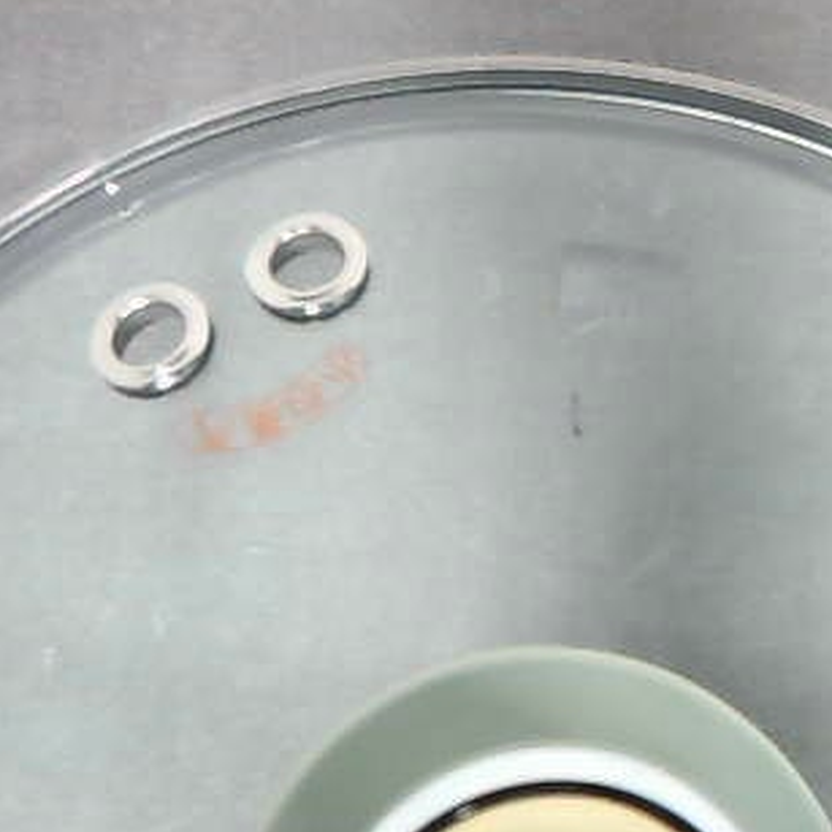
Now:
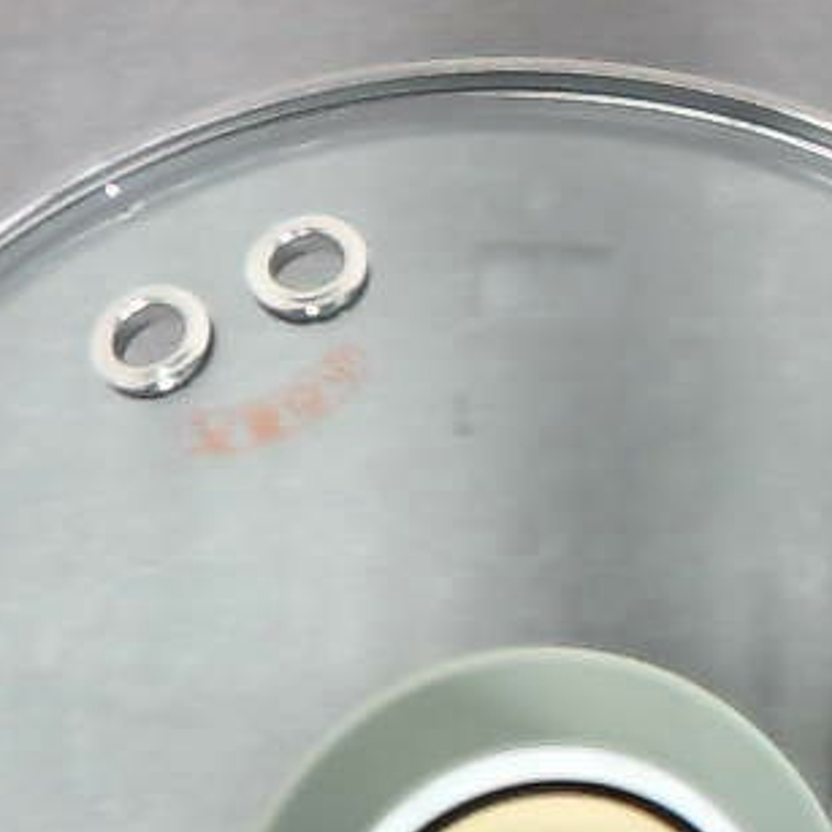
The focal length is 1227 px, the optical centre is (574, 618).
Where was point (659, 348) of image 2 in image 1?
[774, 362]
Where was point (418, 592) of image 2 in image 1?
[524, 594]
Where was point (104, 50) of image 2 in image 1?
[235, 38]
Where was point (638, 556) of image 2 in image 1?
[744, 570]
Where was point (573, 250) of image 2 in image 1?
[692, 261]
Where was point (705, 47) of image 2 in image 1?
out of view
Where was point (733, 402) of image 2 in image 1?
out of view
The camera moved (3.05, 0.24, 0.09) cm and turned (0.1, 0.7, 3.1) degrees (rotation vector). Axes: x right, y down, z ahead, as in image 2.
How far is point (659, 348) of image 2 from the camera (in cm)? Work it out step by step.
Same point in image 1: (774, 362)
Lens distortion: small
With the camera's turn undone = (774, 362) rotated by (-0.1, -0.7, -3.1) degrees = (745, 355)
Shift in x = 745 - 659 = 86 px
Pixels from centre = 745 - 574 = 171 px
Depth = (focal length * move right - pixels from centre * move ahead) / shift = (1227 * 3.05 - 171 * 0.09) / 86 = (3742.35 - 15.39) / 86 = 3726.96 / 86 = 43.3 cm
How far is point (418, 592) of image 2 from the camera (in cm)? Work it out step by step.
Same point in image 1: (524, 594)
Lens distortion: small
With the camera's turn undone = (524, 594) rotated by (-0.1, -0.7, -3.1) degrees = (508, 599)
Shift in x = 508 - 418 = 90 px
Pixels from centre = 508 - 574 = -66 px
Depth = (focal length * move right - pixels from centre * move ahead) / shift = (1227 * 3.05 - (-66) * 0.09) / 90 = (3742.35 - (-5.94)) / 90 = 3748.29 / 90 = 41.6 cm
